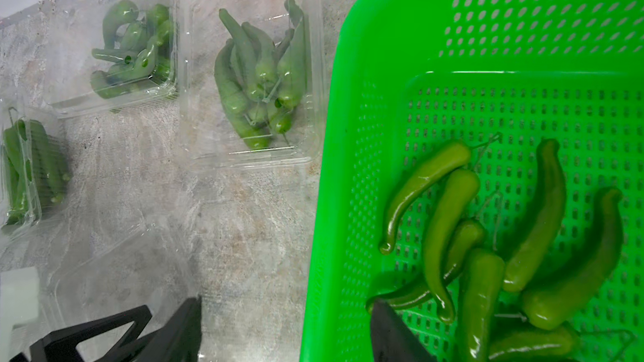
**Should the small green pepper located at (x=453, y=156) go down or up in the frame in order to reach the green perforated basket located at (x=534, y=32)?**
Up.

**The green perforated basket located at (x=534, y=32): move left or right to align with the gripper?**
Left.

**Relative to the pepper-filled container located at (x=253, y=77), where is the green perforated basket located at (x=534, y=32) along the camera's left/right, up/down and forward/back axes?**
20.0cm right, then 1.2cm up, then 6.5cm back.

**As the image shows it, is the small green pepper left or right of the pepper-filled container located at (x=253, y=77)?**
Right.

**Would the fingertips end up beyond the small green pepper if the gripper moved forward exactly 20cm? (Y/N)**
Y.

